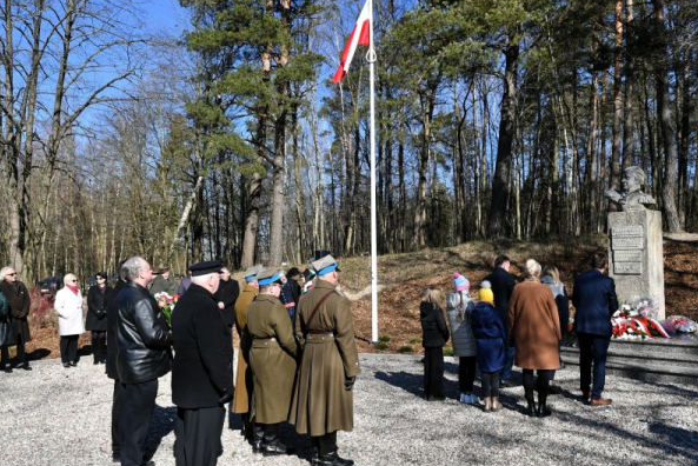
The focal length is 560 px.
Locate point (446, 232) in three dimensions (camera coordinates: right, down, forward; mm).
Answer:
(8043, -49, 45948)

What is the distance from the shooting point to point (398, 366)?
1041 cm

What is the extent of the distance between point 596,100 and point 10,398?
22.9 m

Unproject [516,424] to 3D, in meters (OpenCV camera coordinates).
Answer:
(1.89, 2.16, 6.31)

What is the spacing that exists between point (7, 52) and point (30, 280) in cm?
686

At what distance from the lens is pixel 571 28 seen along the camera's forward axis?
14349 millimetres

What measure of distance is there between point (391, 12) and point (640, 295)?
22871 millimetres

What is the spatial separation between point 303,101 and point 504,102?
7485 millimetres

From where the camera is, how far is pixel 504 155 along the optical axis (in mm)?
19673

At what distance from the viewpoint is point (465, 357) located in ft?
24.1

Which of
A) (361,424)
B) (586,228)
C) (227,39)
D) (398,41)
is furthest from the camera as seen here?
(586,228)

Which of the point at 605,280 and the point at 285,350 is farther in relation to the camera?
the point at 605,280

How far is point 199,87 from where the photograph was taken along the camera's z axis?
2686 cm

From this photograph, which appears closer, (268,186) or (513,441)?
(513,441)

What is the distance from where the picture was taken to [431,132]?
29.5 meters

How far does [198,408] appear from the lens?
4.53m

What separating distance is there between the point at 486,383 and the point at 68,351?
8474 millimetres

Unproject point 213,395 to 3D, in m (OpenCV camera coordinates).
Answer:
(-1.06, 1.28, 4.51)

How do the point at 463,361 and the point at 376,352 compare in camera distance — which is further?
the point at 376,352

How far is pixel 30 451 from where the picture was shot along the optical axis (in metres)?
6.28

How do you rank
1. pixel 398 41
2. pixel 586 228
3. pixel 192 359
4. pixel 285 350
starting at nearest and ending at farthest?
pixel 192 359 < pixel 285 350 < pixel 398 41 < pixel 586 228

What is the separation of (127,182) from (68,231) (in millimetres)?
8652

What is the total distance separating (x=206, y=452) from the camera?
4.57 meters
